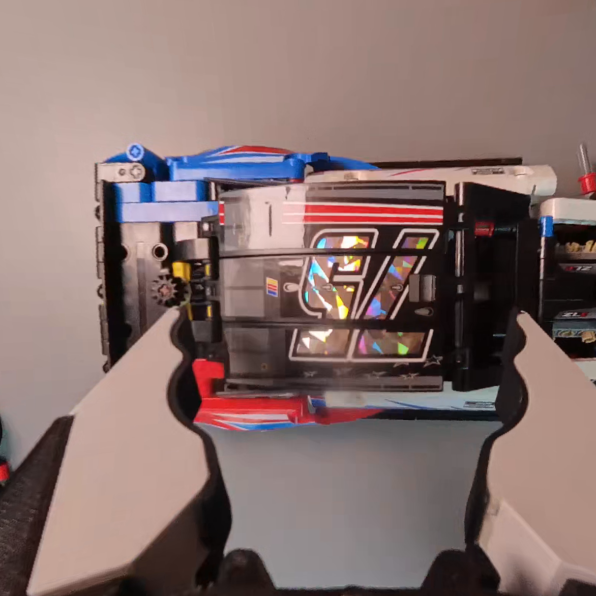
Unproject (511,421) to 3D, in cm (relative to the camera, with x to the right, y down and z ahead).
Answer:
(4.7, 2.7, 8.1)

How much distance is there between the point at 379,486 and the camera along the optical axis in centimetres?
20.5

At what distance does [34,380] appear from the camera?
9.69 inches

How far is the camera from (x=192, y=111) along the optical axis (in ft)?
0.758

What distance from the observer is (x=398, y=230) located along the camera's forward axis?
13.9cm

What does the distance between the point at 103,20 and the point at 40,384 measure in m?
0.194

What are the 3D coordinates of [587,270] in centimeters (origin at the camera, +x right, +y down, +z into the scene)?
(11.1, -1.0, 14.4)

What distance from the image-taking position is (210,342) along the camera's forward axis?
0.167 metres

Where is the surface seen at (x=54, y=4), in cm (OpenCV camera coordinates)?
(-12.0, -14.6, 24.7)

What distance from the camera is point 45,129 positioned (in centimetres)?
24.7

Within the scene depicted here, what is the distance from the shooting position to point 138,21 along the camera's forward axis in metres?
0.238

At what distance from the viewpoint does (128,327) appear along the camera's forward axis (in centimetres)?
18.4

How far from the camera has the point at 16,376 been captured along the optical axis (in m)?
0.248
